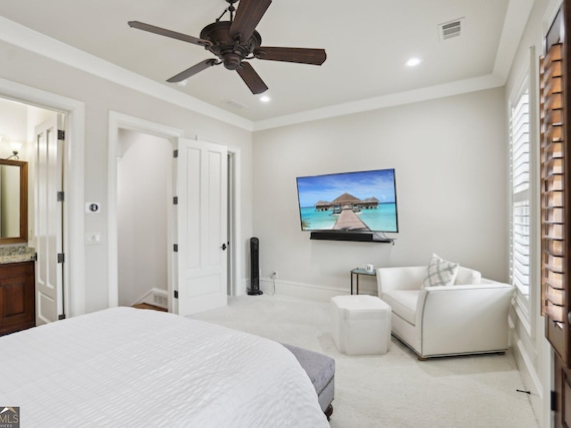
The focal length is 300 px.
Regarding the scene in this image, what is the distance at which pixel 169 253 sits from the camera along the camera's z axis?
385 cm

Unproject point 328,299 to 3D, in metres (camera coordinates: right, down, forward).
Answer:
(0.65, 1.29, 4.56)

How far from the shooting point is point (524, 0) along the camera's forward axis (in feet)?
7.21

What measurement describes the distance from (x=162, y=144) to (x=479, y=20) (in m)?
3.98

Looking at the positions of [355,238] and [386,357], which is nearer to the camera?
[386,357]

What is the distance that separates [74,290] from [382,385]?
9.53 ft

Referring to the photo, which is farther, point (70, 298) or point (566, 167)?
point (70, 298)

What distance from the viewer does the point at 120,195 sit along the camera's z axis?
16.0 ft

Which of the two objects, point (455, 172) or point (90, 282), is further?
point (455, 172)

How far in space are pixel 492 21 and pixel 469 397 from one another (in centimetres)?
297

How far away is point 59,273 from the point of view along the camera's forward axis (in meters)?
2.88

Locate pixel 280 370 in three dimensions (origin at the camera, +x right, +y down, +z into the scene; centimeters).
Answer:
(-3, 74, 142)

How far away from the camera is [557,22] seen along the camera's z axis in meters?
1.02

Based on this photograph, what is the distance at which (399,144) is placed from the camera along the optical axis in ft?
13.4

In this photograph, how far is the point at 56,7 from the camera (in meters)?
2.26

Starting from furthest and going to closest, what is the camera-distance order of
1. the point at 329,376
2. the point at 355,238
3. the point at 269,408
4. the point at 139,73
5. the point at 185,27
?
the point at 355,238
the point at 139,73
the point at 185,27
the point at 329,376
the point at 269,408

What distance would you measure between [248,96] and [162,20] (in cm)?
168

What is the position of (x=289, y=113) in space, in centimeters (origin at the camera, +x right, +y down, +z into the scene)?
(6, -160, 480)

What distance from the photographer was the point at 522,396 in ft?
7.28

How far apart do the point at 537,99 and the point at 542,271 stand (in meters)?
1.49

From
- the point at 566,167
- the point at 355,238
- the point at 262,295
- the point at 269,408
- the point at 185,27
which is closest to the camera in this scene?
the point at 566,167

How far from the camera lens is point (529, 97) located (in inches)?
89.1

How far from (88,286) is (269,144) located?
3.35m
